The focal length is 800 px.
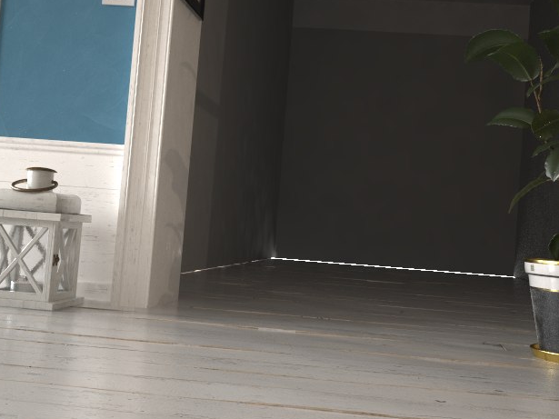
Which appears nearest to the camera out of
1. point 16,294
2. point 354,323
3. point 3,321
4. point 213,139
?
point 3,321

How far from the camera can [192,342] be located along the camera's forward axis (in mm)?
2224

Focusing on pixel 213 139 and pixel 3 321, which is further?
pixel 213 139

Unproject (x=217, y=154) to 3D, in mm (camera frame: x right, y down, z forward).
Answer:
(-448, -405, 5879)

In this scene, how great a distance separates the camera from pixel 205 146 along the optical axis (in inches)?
217

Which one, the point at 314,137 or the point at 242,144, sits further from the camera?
the point at 314,137

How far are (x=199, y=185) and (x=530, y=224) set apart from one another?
3802mm

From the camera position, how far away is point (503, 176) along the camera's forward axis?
8.69m

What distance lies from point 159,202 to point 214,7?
275 cm

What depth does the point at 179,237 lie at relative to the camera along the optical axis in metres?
3.35

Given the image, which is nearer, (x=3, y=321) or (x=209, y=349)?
(x=209, y=349)

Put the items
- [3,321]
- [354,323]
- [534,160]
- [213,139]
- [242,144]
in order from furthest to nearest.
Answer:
[534,160] → [242,144] → [213,139] → [354,323] → [3,321]

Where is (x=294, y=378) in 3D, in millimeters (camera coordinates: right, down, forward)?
(35, 374, 1793)

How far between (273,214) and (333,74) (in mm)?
1744

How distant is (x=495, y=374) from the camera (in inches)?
79.5

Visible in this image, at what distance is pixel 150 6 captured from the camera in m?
3.02

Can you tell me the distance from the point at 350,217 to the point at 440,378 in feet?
23.1

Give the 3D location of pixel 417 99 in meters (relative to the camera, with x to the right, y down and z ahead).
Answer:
(1.54, -1.22, 8.85)

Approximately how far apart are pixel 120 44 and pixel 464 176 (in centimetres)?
627

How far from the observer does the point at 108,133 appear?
3.07 m

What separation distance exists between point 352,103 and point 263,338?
6.80 meters

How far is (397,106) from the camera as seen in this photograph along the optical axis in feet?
29.2

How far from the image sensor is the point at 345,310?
3445 mm
